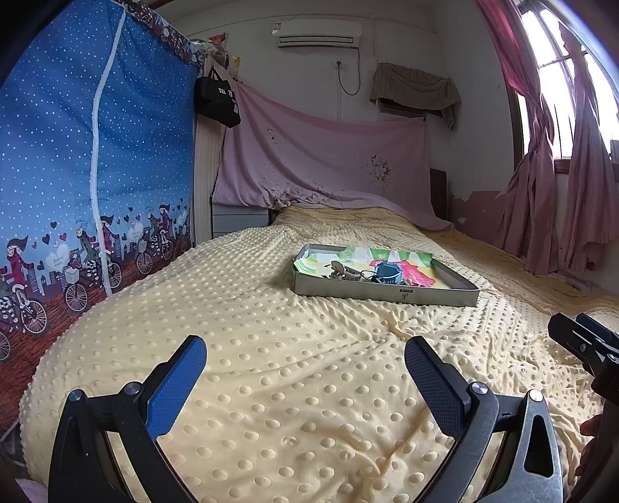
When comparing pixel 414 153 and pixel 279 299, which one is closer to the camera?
pixel 279 299

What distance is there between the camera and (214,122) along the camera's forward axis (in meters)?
1.392

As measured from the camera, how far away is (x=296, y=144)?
1738 millimetres

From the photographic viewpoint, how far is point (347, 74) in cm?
157.8

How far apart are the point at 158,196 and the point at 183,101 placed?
56.9 centimetres

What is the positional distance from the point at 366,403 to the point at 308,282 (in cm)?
21.8

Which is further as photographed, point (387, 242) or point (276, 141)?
point (276, 141)

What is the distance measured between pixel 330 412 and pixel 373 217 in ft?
4.635

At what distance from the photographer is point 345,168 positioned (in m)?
1.778

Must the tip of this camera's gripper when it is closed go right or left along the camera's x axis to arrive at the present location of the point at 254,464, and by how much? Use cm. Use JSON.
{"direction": "left", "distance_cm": 3.8}

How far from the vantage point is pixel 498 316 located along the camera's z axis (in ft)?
1.061

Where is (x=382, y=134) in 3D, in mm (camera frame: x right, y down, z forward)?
(646, -1155, 1722)

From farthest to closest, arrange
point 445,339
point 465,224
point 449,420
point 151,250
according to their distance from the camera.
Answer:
point 465,224 → point 151,250 → point 445,339 → point 449,420

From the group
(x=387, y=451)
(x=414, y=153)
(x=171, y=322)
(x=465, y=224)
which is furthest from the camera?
(x=414, y=153)

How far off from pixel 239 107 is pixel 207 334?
202.5 centimetres

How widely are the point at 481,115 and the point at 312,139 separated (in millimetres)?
1397

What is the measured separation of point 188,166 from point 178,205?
0.242 m

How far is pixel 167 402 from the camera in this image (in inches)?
2.61

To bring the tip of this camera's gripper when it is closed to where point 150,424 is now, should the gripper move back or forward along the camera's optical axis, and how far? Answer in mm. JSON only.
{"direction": "back", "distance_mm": 78}

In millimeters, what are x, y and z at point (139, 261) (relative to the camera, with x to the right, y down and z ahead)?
(-676, -34, 798)

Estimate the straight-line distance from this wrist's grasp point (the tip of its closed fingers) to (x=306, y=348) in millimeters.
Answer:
148

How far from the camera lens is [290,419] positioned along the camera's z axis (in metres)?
0.174

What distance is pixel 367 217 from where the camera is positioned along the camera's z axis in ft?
4.766

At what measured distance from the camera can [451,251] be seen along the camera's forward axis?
107.9cm

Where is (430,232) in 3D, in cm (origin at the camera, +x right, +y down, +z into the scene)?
(88.2, -26.2, 151.3)

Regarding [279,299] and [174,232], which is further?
[174,232]

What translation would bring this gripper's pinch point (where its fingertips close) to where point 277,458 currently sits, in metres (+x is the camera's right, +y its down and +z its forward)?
(-0.021, 0.108, 0.008)
